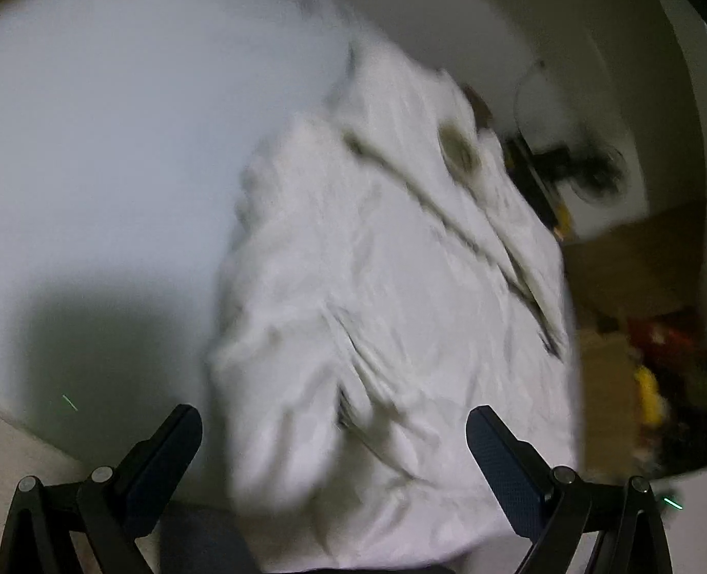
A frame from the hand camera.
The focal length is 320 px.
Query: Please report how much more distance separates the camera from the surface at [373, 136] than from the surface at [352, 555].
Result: approximately 103 millimeters
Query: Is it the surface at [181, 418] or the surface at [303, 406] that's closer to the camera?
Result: the surface at [181, 418]
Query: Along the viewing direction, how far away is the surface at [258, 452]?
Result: approximately 101 millimeters
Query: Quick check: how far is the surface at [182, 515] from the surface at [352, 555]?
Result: approximately 78 millimeters
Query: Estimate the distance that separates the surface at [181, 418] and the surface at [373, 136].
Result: approximately 201 millimeters
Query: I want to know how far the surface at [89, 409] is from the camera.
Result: approximately 89 millimeters
